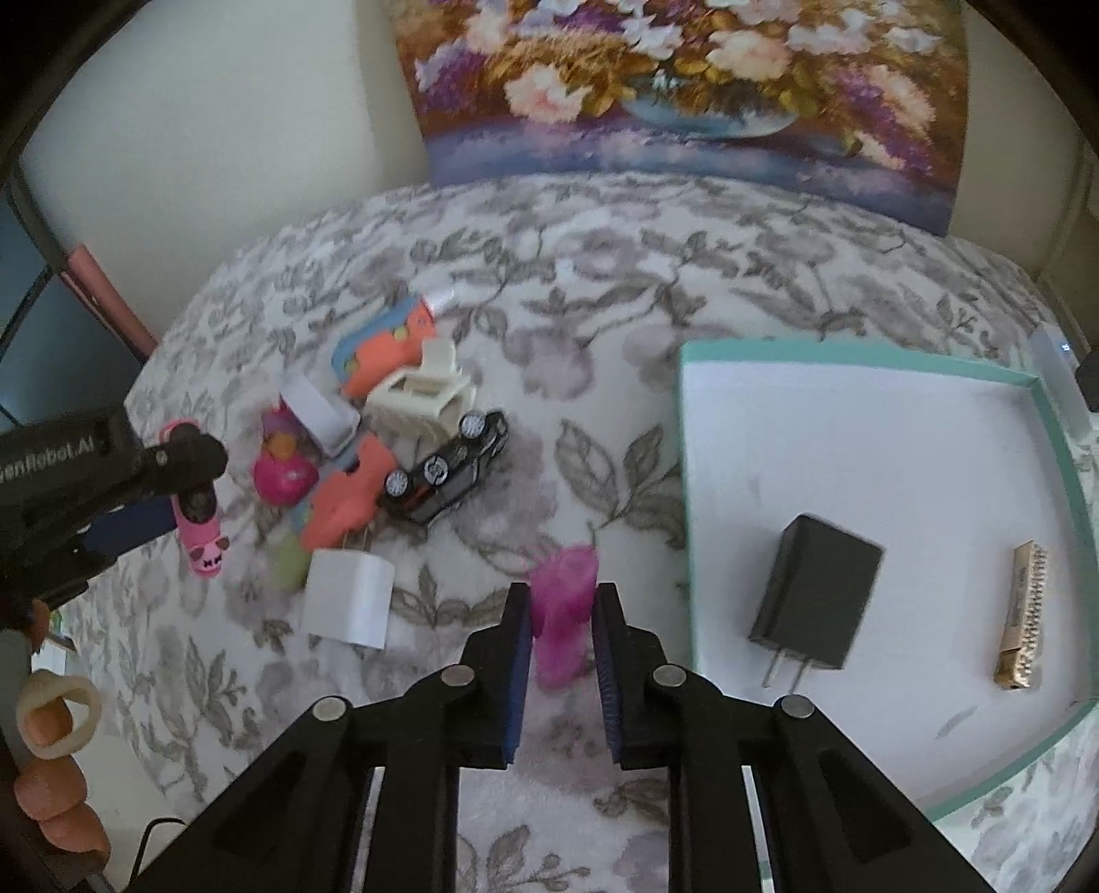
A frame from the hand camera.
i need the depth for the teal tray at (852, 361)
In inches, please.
7.0 in.
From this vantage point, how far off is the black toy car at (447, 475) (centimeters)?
18.2 cm.
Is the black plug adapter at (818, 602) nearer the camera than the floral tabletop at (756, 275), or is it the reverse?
The black plug adapter.
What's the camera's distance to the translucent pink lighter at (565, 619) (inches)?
4.5 in.
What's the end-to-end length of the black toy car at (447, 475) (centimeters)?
6.9 cm.
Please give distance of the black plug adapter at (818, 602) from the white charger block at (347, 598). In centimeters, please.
19.0 cm.
